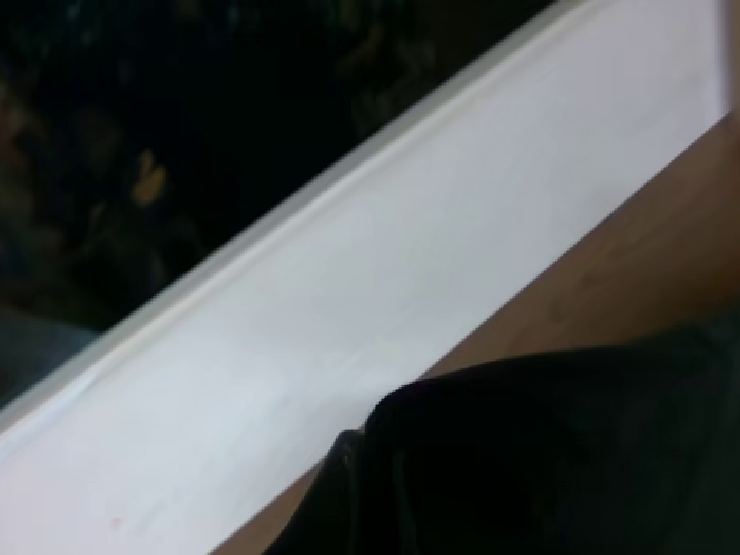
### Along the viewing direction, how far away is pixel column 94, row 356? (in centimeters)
61.0 cm

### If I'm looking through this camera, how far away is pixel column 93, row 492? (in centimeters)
66.3 cm

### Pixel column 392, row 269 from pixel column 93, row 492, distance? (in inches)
19.9 in

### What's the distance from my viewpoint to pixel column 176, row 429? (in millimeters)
685 mm

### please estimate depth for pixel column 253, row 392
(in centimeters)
71.9 cm

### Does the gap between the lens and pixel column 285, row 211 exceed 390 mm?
yes

